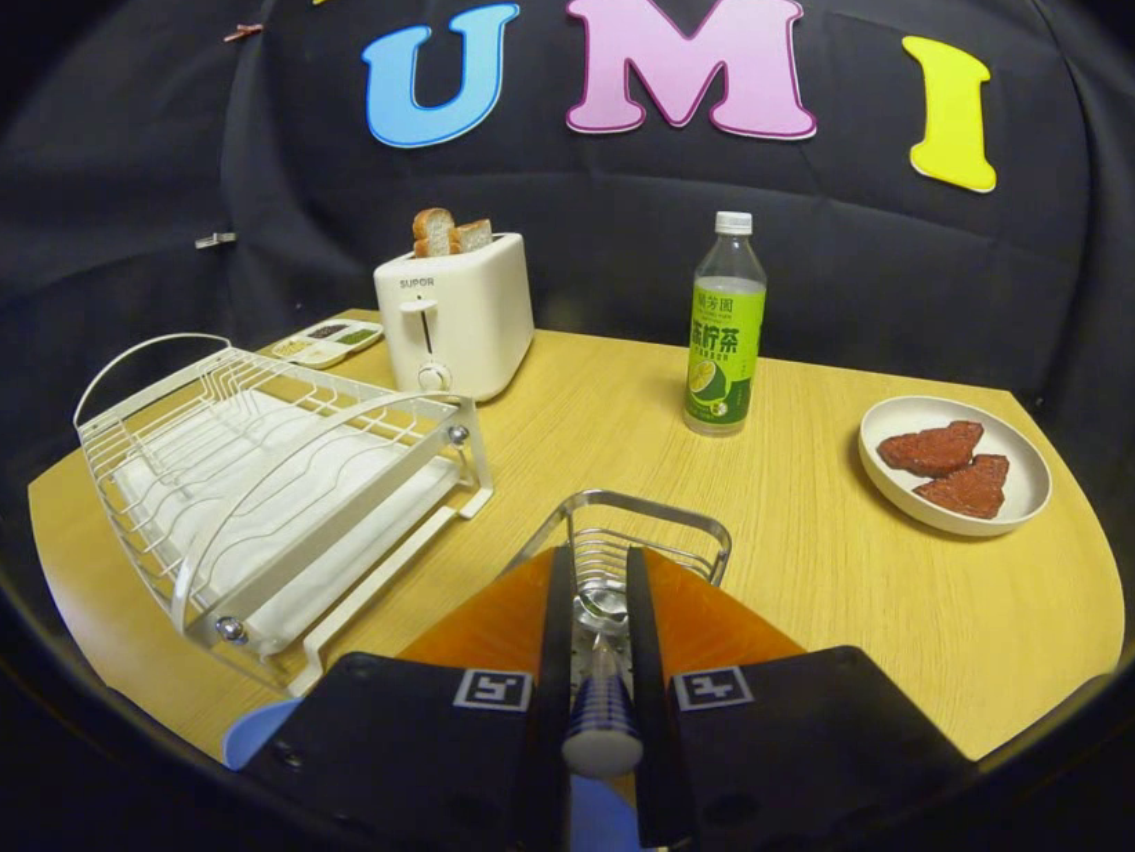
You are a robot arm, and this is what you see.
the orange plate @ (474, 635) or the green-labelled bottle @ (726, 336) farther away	The green-labelled bottle
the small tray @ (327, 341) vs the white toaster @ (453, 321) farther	The small tray
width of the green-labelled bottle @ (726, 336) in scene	5.7 centimetres
